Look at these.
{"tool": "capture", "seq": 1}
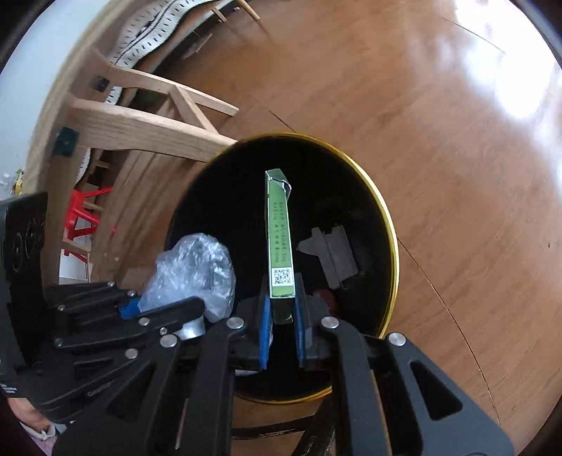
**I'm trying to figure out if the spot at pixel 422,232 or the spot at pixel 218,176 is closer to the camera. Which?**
the spot at pixel 218,176

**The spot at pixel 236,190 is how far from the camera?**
around 23.5 cm

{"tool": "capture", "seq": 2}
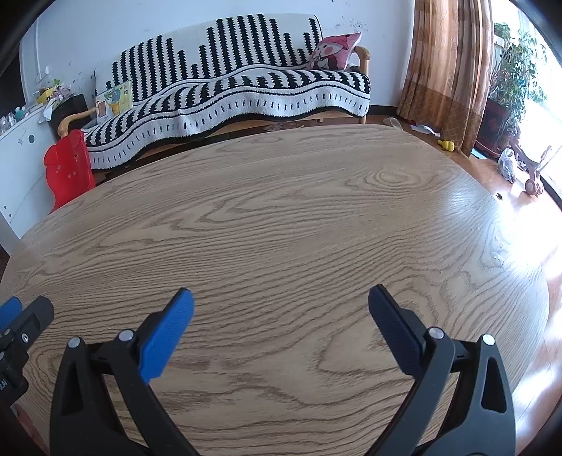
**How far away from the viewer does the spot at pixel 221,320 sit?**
around 15.4 cm

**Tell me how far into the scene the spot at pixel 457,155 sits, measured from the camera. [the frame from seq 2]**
around 120.4 cm

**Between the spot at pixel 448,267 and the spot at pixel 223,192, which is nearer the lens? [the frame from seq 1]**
the spot at pixel 223,192

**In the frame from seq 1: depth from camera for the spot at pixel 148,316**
around 9.5 cm

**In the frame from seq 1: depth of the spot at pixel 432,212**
around 30.7 cm

